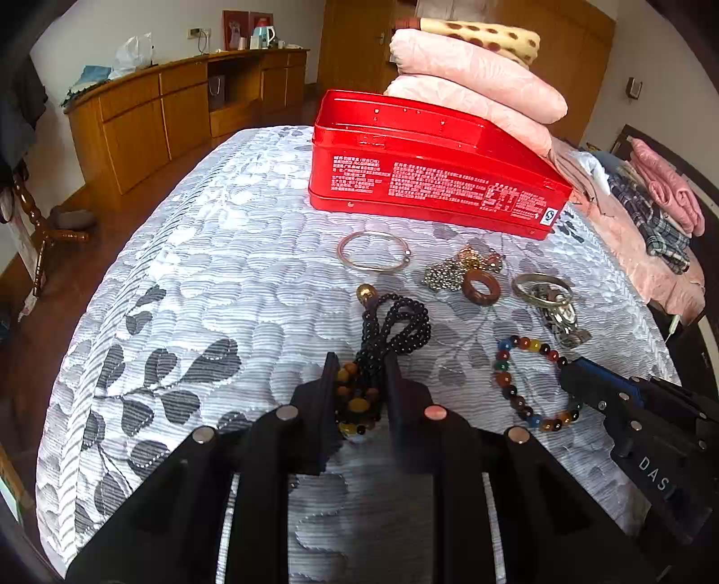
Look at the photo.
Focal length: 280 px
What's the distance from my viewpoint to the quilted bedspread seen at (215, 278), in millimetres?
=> 155 millimetres
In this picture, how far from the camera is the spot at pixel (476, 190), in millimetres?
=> 201 millimetres
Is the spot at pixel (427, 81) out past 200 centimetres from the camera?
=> no
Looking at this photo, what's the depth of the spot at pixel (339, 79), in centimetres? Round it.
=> 302 centimetres
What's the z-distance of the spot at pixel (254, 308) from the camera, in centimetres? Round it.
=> 14 centimetres
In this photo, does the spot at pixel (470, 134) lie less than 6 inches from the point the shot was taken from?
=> no
